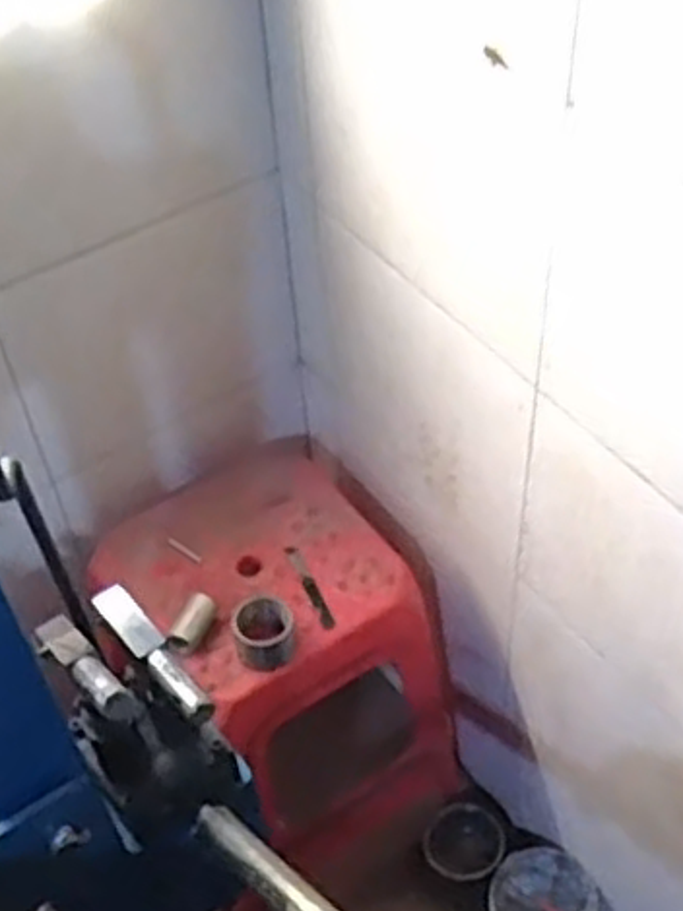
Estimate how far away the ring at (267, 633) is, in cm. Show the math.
Edge pixels: (263, 595), (263, 671)
True size ~ 7.3 cm
Size in pixels = 671 - 595 = 76 px
Focal length ~ 1150 px
Depth = focal length * true size / size in pixels = 1150 * 7.3 / 76 = 110.5 cm
